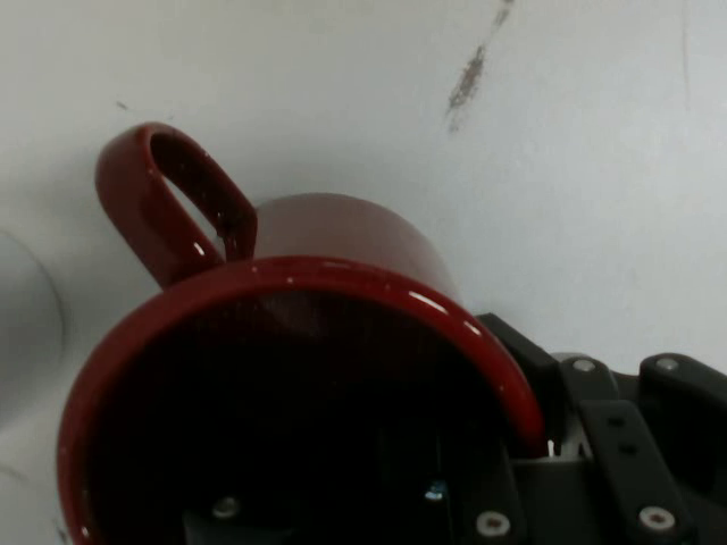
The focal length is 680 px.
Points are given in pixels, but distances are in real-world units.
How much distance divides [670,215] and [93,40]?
0.630 feet

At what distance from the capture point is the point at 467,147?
0.22 metres

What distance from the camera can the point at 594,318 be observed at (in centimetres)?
23.1

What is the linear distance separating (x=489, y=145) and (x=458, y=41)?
0.112 feet

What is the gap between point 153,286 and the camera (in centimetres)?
22.7

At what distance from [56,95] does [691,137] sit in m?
0.20

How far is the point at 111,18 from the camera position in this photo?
215 mm

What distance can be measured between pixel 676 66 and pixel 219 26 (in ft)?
0.47

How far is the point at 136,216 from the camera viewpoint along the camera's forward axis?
0.13 metres

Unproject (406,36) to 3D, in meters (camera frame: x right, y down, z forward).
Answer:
(0.013, -0.074, 0.217)

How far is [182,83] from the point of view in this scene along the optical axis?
0.22 meters

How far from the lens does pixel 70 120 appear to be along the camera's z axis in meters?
0.22

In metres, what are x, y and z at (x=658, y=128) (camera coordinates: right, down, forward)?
(0.094, -0.046, 0.223)

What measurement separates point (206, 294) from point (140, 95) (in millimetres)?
121

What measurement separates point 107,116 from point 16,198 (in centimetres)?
4.0

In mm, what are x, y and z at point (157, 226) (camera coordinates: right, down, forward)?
(-40, -9, 134)

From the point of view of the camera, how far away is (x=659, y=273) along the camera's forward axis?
0.751 ft

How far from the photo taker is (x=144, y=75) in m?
0.22
